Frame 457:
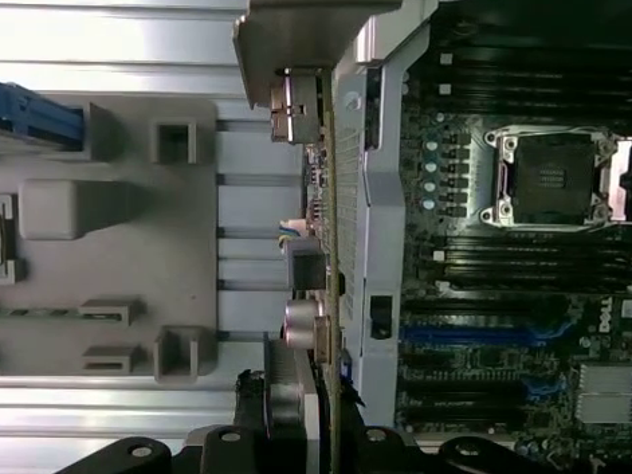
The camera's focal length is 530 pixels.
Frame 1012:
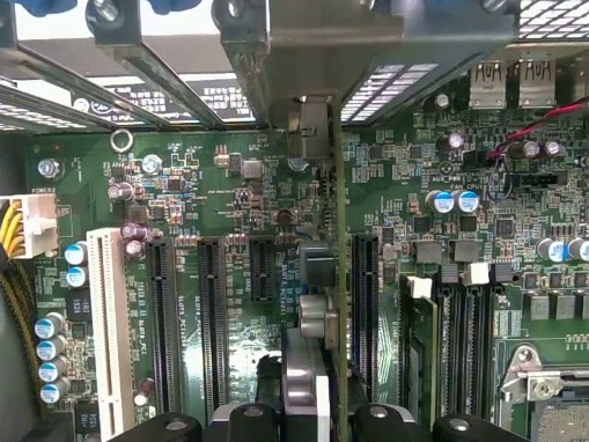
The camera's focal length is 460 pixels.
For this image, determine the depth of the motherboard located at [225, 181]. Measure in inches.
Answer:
7.2 inches.
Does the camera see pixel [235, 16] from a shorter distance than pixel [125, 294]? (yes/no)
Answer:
yes
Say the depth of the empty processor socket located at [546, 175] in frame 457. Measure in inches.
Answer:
Estimated at 15.4 inches.
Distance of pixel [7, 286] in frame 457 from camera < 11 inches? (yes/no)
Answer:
no
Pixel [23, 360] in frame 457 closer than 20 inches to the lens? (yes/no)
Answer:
yes
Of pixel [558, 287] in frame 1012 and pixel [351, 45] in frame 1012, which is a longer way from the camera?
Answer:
My answer is pixel [558, 287] in frame 1012.
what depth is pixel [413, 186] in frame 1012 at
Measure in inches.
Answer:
Approximately 7.2 inches.
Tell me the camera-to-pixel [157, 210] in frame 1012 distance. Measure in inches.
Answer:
Roughly 7.1 inches from the viewpoint.
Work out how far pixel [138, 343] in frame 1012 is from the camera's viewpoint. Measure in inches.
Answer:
The camera is 7.2 inches from pixel [138, 343] in frame 1012.
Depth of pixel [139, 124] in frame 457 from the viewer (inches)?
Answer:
Roughly 14.7 inches from the viewpoint.
